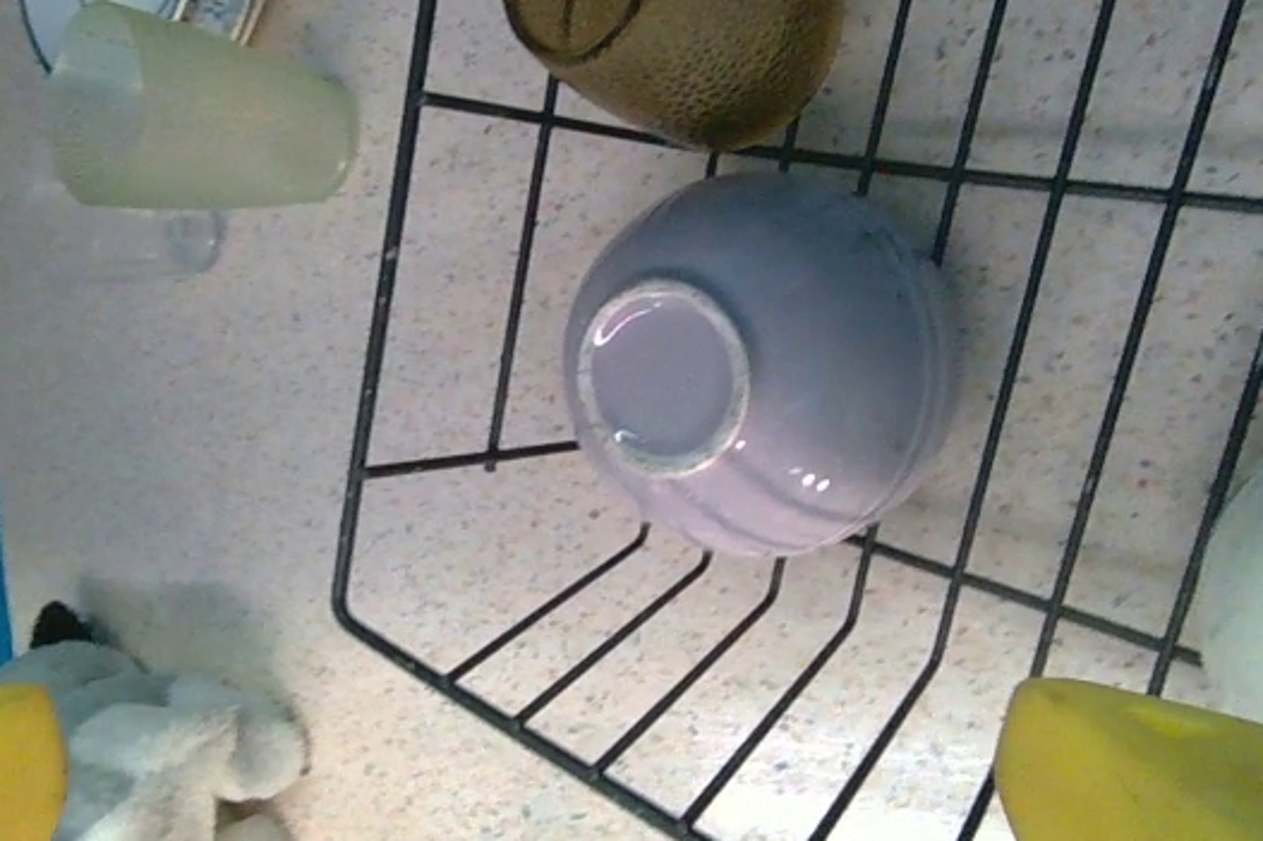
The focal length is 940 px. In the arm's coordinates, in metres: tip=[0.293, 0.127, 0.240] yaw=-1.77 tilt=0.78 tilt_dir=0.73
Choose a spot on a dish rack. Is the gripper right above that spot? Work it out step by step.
Dish rack: at (955, 176)
Going straight down, the gripper lands at: (1019, 483)
Gap right in the image ~ -0.013 m
Gap up in the image ~ 0.087 m
Image right, in the arm's axes = (cos(yaw), sin(yaw)) = (cos(-1.77), sin(-1.77)) = (-0.198, -0.980)
Image up, in the arm's axes = (-sin(yaw), cos(yaw)) = (0.980, -0.198)
Move = gap right * image right + gap up * image up = -0.013 * (-0.198, -0.980) + 0.087 * (0.980, -0.198) = (0.088, -0.004) m
Target = tip + move = (0.293, 0.127) + (0.088, -0.004) = (0.381, 0.123) m
Distance to move = sqrt(0.088**2 + (-0.004)**2) = 0.088 m
Lined up (within 0.02 m)? 0.088 >= 0.02, so no
